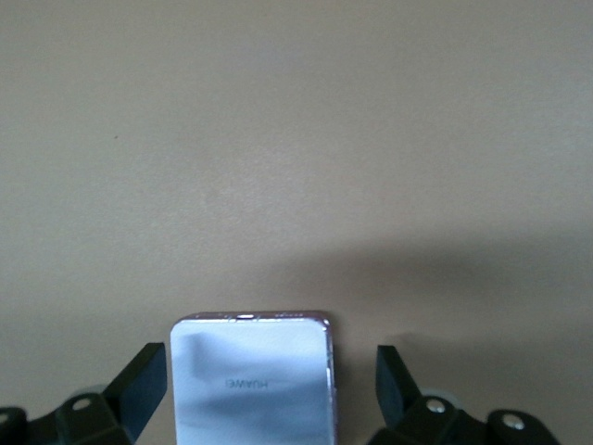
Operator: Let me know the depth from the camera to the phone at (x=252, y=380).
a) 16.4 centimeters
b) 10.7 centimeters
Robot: a)
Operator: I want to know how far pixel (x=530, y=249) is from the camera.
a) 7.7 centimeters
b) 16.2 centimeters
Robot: b)
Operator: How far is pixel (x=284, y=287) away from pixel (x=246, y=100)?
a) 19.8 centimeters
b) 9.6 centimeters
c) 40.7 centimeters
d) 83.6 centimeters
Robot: b)
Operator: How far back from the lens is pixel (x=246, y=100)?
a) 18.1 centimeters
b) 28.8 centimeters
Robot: a)
